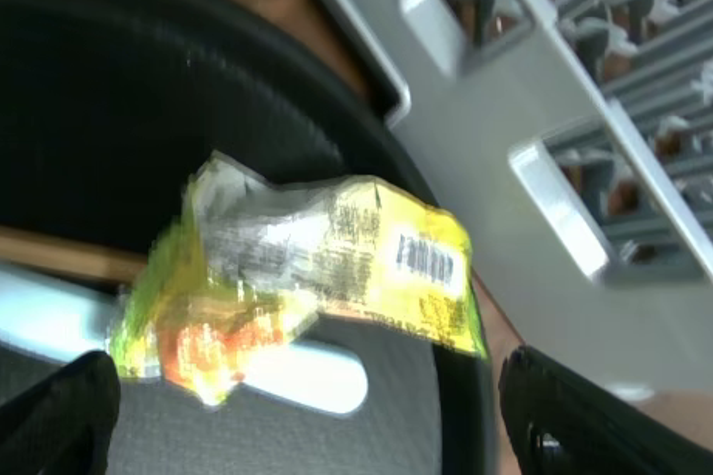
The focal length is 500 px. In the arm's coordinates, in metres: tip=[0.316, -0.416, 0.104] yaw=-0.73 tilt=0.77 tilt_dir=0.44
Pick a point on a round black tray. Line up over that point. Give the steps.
Round black tray: pixel (40, 75)
Going straight down, the gripper lands at: (226, 350)
Gap right in the picture ≈ -0.070 m
Gap up in the picture ≈ 0.097 m
Picture right, in the arm's axes = (cos(yaw), sin(yaw)) = (cos(-0.73), sin(-0.73)) = (0.745, -0.667)
Picture up, in the arm's axes = (-sin(yaw), cos(yaw)) = (0.667, 0.745)
Move = gap right × picture right + gap up × picture up = -0.070 × (0.745, -0.667) + 0.097 × (0.667, 0.745) = (0.013, 0.119) m
New position = tip + move = (0.316, -0.416) + (0.013, 0.119) = (0.329, -0.297) m
Length of the move = √(0.013² + 0.119²) = 0.120 m
Lined up before moving (within 0.02 m)? 0.120 ≥ 0.02, so no
